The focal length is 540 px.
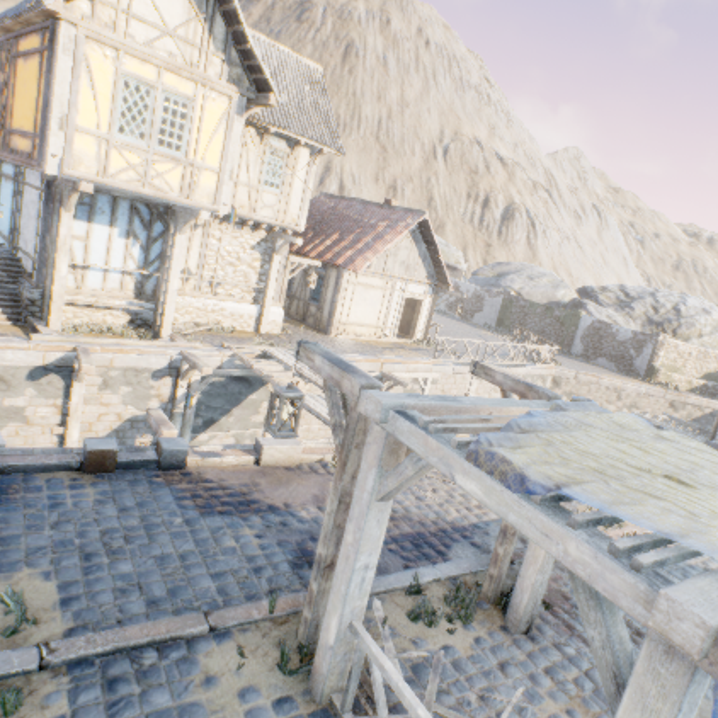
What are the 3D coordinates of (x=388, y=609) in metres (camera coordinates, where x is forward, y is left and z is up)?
(6.65, -0.41, -3.10)

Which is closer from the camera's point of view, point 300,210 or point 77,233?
point 77,233

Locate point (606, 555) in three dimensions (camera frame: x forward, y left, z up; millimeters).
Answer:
(2715, -1326, -1046)

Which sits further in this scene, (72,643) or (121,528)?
(121,528)

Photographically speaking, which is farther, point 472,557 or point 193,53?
point 193,53

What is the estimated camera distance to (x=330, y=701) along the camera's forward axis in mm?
5144

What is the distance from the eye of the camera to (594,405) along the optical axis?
5.94 m

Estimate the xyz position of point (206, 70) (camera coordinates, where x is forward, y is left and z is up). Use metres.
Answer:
(13.99, 3.53, 6.96)

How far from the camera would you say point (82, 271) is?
15805 mm

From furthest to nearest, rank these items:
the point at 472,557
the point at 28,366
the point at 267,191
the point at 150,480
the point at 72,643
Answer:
the point at 267,191
the point at 28,366
the point at 150,480
the point at 472,557
the point at 72,643

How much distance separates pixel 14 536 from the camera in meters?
6.88

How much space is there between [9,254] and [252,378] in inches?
296

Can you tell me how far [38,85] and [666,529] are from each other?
15057 millimetres

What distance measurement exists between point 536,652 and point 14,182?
18.4m

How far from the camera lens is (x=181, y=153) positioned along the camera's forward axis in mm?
14307

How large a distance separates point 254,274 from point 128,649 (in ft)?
53.6

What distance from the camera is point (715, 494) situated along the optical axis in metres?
3.58

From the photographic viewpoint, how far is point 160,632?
18.6 feet

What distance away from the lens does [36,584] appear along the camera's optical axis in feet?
20.2

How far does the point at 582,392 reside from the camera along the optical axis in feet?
97.6

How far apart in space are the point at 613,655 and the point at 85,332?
15.9 m

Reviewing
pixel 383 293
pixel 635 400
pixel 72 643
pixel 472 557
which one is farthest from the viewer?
pixel 635 400

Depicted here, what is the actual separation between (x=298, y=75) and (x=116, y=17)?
8720 millimetres
